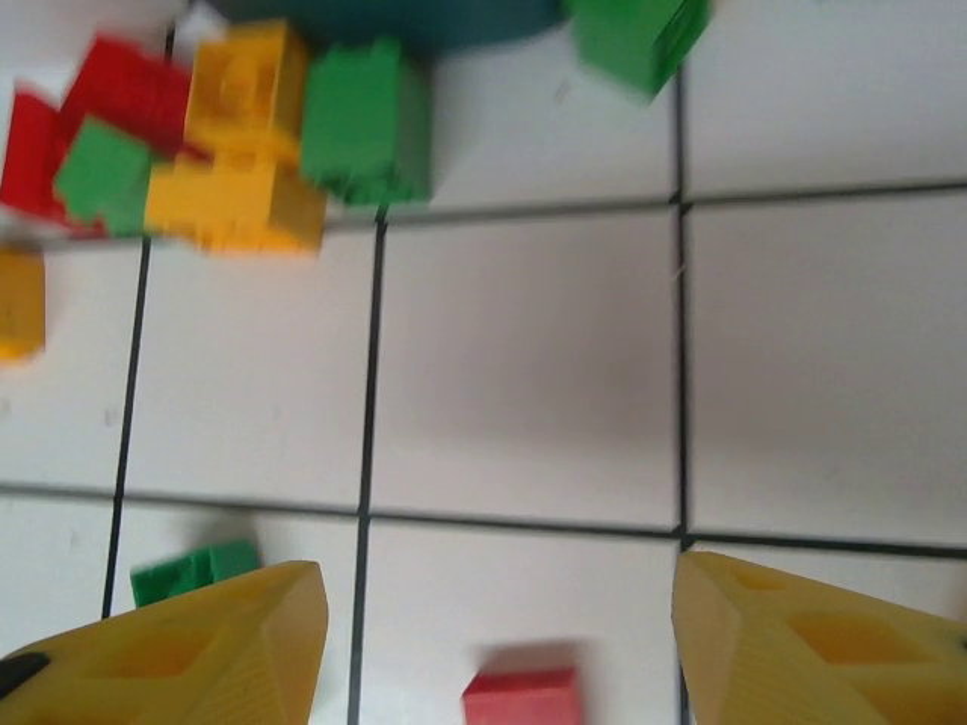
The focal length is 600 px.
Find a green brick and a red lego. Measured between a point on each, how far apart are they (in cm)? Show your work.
Green brick: pixel (367, 120), depth ≈ 17.9 cm
Red lego: pixel (522, 698), depth ≈ 16.2 cm
Offset in the image plane ≈ 17.1 cm
Depth offset = 17.9 - 16.2 = 1.7 cm
Straight-line distance = √(offset in the image plane² + depth offset²) = √(17.1² + 1.7²) = 17.2 cm
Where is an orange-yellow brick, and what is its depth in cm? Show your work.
Location: (32, 308)
Opposite edges: (22, 251), (22, 358)
Span in the image = 358 - 251 = 107 px
Physical span ≈ 4.3 cm
Distance from the camera = focal length × physical span / span in the image = 600 × 4.3 / 107 = 24.1 cm
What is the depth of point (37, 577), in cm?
22.4
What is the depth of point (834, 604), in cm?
7.0
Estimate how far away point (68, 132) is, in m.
0.21
